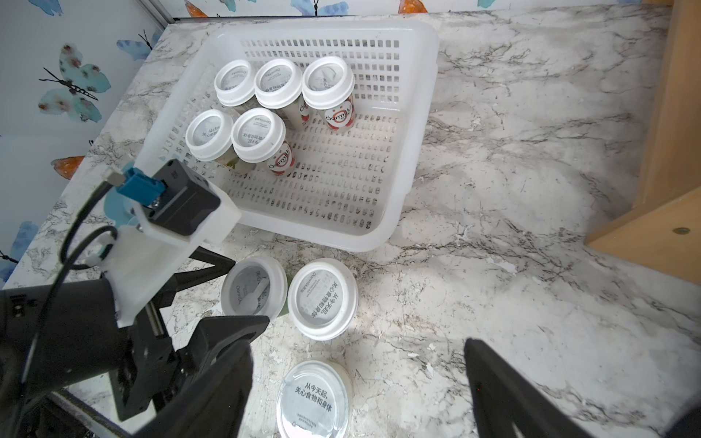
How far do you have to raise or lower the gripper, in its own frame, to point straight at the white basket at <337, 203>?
Down by 0.052 m.
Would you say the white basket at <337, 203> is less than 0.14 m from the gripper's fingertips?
No.
